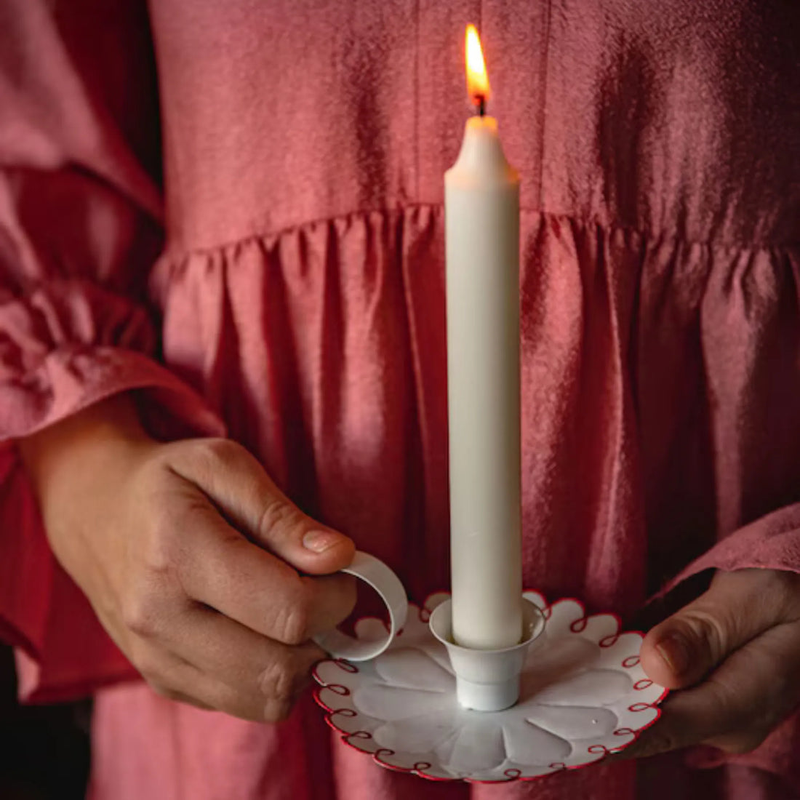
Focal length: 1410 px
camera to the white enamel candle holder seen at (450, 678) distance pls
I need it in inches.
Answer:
17.9 inches
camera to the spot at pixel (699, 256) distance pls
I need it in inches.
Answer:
19.4 inches
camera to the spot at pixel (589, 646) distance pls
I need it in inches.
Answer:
18.5 inches
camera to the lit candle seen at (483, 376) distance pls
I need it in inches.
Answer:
16.0 inches
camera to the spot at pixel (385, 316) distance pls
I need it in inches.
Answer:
19.7 inches
